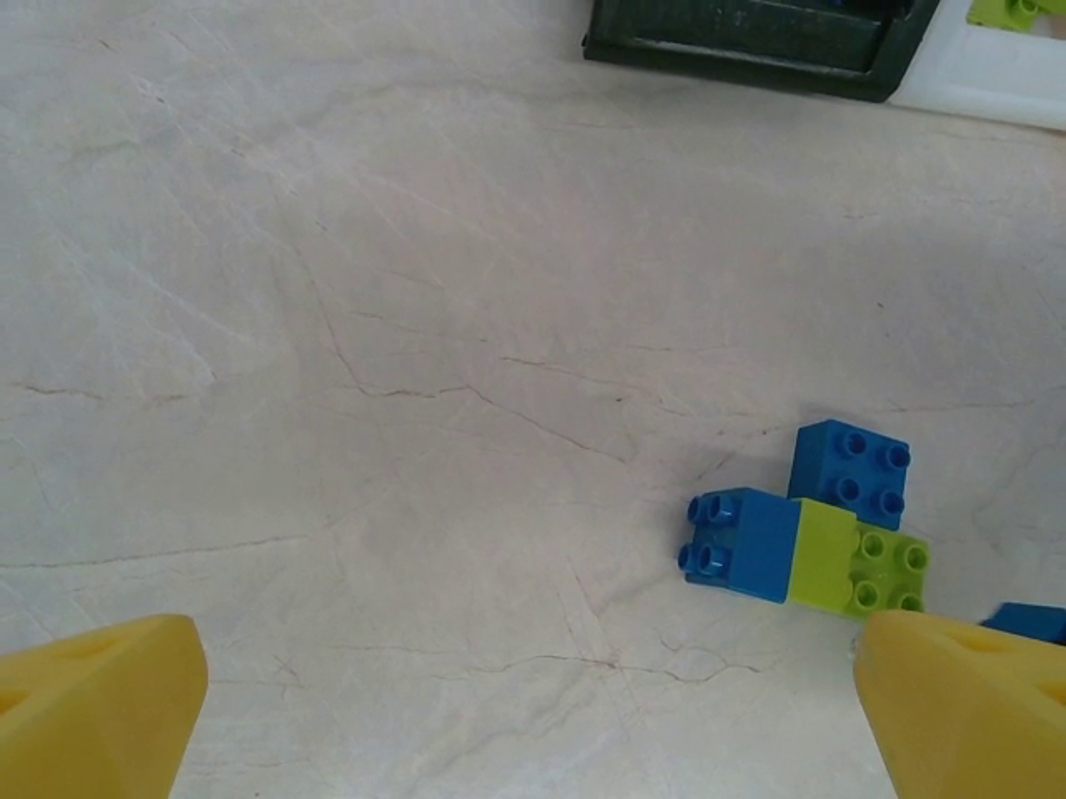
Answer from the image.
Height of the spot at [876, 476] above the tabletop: 19 mm
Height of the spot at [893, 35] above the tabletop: 44 mm
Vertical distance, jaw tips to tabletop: 122 mm
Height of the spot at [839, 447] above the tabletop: 21 mm
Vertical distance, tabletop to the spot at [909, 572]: 24 mm
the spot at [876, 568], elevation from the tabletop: 23 mm
